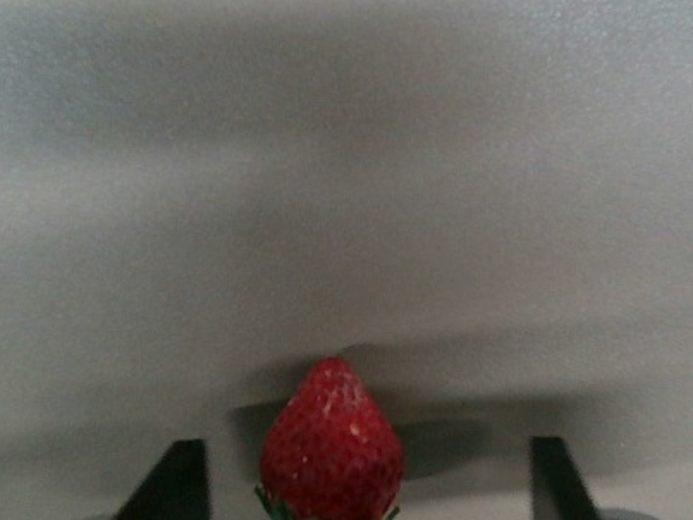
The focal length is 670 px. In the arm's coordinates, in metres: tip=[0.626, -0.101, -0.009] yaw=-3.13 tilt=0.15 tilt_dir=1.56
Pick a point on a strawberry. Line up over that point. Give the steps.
Strawberry: at (332, 450)
Where the gripper would land: (369, 460)
Error right in the image ≈ -0.006 m
Error up in the image ≈ 0.019 m
Image right, in the arm's axes = (cos(yaw), sin(yaw)) = (cos(-3.13), sin(-3.13)) = (-1.000, -0.012)
Image up, in the arm's axes = (-sin(yaw), cos(yaw)) = (0.012, -1.000)
Move = error right × image right + error up × image up = -0.006 × (-1.000, -0.012) + 0.019 × (0.012, -1.000) = (0.006, -0.019) m
Target = tip + move = (0.626, -0.101) + (0.006, -0.019) = (0.632, -0.120) m
Length of the move = √(0.006² + (-0.019)²) = 0.01992 m
Lined up to begin with (within 0.02 m)? 0.01992 < 0.02, so yes
